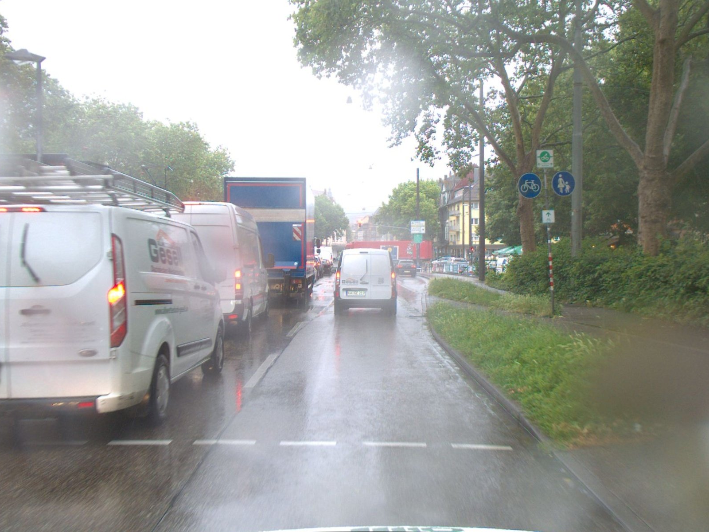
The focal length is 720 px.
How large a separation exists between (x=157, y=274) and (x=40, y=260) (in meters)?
1.06

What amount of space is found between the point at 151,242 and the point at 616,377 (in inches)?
189

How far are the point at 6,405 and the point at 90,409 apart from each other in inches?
24.1

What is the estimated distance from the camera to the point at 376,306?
19272 mm

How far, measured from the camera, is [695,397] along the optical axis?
6407mm

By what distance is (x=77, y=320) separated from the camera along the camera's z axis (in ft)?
19.0

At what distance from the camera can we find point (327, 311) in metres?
22.2

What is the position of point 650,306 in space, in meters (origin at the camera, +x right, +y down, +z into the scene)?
(6.85, 0.88, 16.41)

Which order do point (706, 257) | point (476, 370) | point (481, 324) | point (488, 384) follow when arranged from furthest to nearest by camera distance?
1. point (706, 257)
2. point (481, 324)
3. point (476, 370)
4. point (488, 384)

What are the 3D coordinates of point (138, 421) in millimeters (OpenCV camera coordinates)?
(-1776, 1218, 5940)

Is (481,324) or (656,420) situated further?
(481,324)

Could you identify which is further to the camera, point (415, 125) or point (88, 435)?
point (415, 125)

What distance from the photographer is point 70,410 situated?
580cm

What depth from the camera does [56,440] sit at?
560 cm

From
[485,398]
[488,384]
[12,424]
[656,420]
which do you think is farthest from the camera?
[488,384]

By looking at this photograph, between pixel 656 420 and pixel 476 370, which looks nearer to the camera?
pixel 656 420

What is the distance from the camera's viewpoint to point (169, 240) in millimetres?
7288

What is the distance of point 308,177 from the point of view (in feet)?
72.8

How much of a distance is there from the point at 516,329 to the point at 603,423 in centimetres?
537

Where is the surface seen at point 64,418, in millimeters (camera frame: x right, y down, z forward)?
(-2330, 1162, 5801)

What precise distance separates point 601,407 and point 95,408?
4.32 m

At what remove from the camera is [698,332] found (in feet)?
41.3

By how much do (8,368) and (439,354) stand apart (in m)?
7.38
